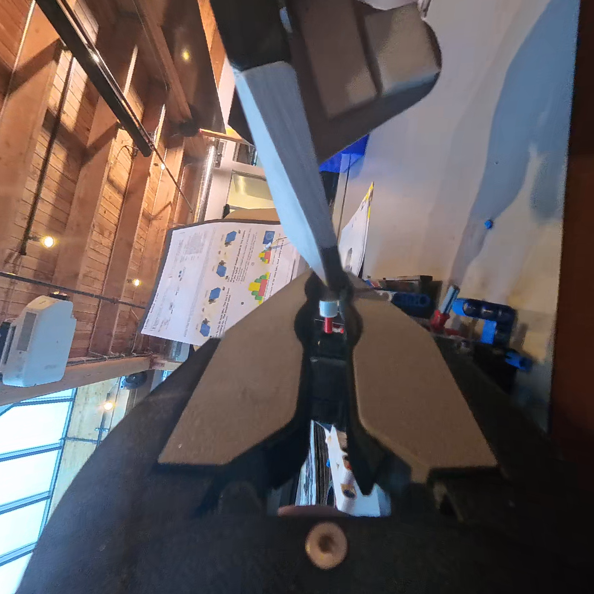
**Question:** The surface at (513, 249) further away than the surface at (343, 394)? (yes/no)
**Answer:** no

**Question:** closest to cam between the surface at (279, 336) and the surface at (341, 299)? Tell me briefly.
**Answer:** The surface at (279, 336) is nearer the lens.

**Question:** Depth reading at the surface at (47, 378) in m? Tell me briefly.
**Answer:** That's 3.218 meters.

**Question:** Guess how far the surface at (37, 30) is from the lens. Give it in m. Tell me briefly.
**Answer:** Roughly 3.612 meters.

